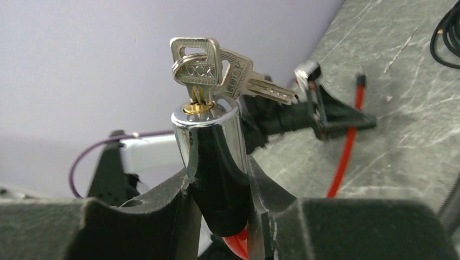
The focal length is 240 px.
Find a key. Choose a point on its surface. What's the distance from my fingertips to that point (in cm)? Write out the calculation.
Where the fingertips would meet: pixel (225, 158), depth ≈ 14.9 cm
Key: pixel (197, 70), depth ≈ 8.2 cm
Ahead = object depth - fingertip depth = 8.2 - 14.9 = -6.7 cm
Right of the fingertips ≈ -0.7 cm
Down from the fingertips ≈ -3.9 cm
Distance = sqrt(ahead^2 + right^2 + down^2) = sqrt((-6.7)^2 + (-0.7)^2 + (-3.9)^2) = 7.8 cm
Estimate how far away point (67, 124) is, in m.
0.64
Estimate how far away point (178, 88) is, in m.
0.68
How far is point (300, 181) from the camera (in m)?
0.55
